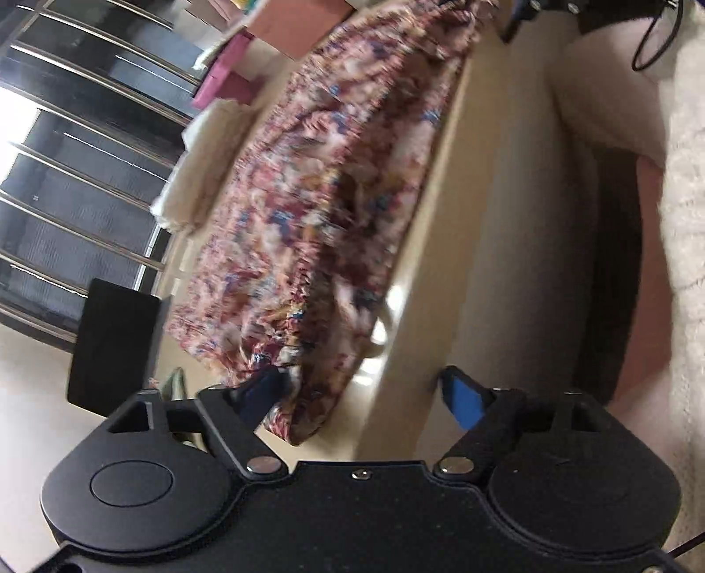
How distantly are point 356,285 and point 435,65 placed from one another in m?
0.145

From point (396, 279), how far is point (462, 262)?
0.114ft

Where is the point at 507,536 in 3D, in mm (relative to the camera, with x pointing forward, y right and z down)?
(38, 24, 40)

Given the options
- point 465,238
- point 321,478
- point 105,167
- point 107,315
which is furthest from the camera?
point 105,167

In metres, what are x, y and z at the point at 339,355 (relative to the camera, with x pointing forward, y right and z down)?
(0.135, -0.009, 0.027)

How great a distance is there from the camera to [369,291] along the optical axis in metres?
0.138

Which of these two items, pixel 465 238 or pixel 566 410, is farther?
pixel 465 238

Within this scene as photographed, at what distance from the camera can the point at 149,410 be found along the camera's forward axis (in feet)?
0.248

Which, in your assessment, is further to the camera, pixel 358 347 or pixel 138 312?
pixel 138 312

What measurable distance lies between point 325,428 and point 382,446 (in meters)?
0.026

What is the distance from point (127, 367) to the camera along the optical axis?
0.548m

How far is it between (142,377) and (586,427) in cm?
72.9

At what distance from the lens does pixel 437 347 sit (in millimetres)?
140

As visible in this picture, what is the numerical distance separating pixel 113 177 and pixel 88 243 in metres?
0.183

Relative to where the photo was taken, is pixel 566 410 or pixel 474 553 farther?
pixel 566 410

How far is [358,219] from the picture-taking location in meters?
0.152

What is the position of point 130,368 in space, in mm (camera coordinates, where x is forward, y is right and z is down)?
(551, -484, 162)

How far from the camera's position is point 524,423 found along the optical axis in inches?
3.01

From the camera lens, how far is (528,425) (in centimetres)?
7.6

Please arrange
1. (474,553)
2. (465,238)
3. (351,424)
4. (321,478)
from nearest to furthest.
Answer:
(474,553), (321,478), (351,424), (465,238)

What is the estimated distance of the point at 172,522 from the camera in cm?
3.8

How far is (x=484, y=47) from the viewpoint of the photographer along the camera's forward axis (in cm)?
15.8

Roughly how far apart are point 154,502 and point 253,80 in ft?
2.870
